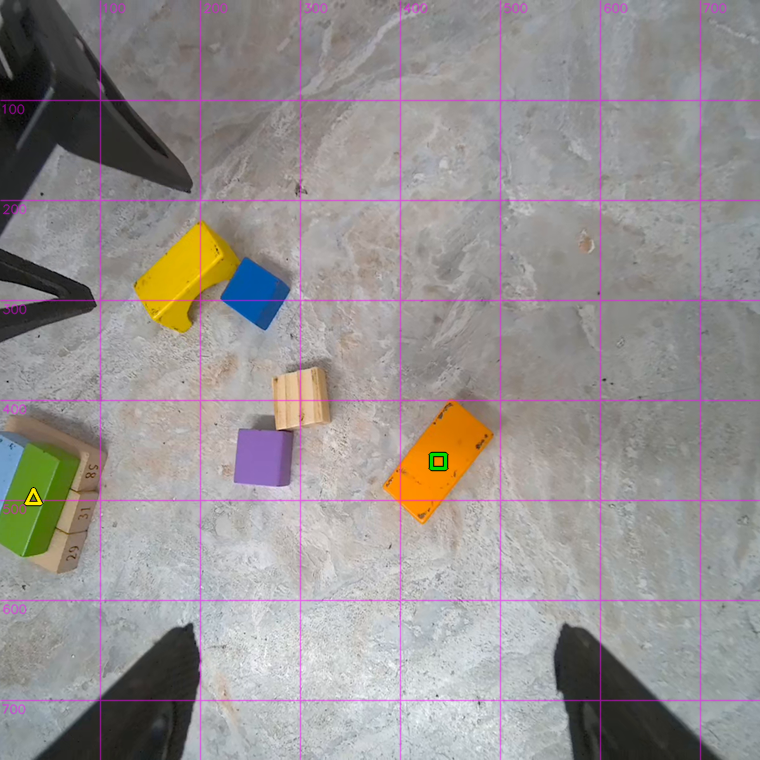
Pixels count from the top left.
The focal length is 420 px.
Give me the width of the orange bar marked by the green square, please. Approx. 0.028 metres
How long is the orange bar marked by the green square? Approx. 0.058 metres
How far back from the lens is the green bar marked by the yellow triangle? Approx. 0.262 metres
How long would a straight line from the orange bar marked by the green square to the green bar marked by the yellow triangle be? Approx. 0.247 metres
